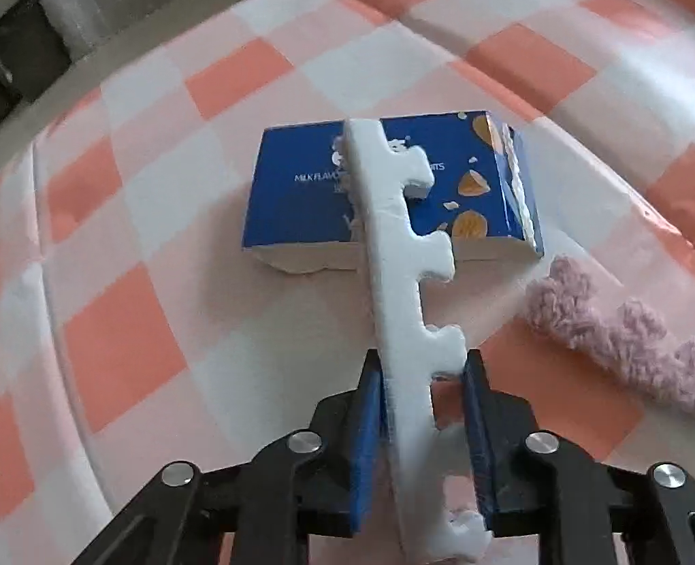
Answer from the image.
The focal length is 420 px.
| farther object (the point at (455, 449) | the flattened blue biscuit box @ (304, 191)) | The flattened blue biscuit box @ (304, 191). |
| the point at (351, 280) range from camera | 0.15 meters. |
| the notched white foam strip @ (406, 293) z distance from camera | 0.11 meters. |
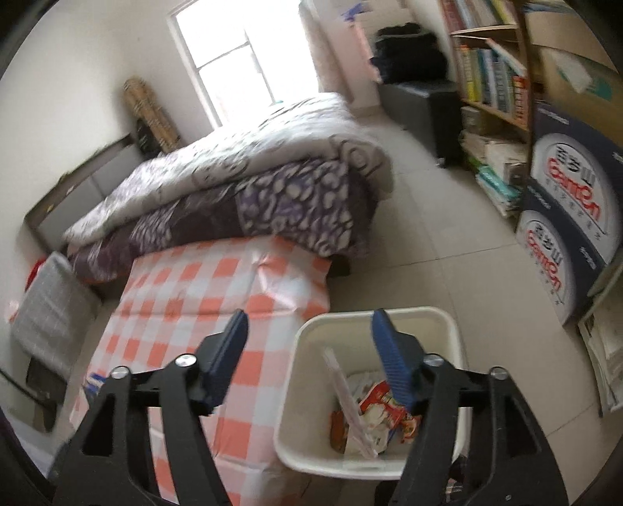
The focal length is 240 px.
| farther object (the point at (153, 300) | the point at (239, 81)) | The point at (239, 81). |
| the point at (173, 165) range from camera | 1.42 meters. |
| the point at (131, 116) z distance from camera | 1.77 meters. |
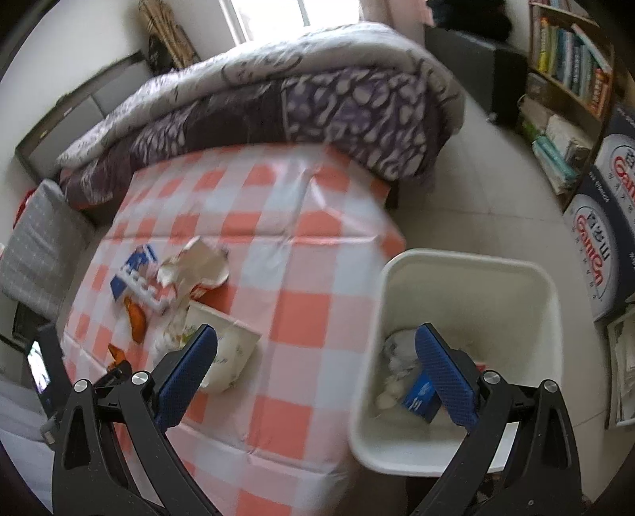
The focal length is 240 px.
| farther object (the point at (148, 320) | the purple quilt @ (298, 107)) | The purple quilt @ (298, 107). |
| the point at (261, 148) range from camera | 0.44 meters. |
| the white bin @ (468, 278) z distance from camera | 0.24 meters. |
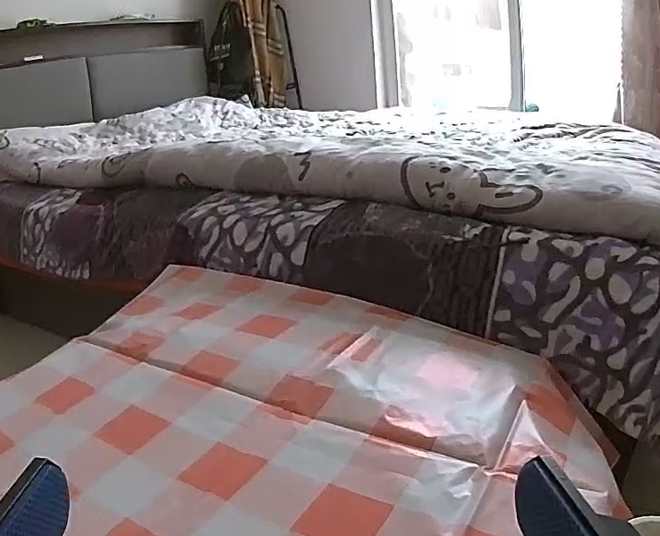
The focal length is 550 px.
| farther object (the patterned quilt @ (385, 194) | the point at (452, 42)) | The point at (452, 42). |
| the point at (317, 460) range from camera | 0.43 meters. |
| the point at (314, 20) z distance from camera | 2.87 meters. |
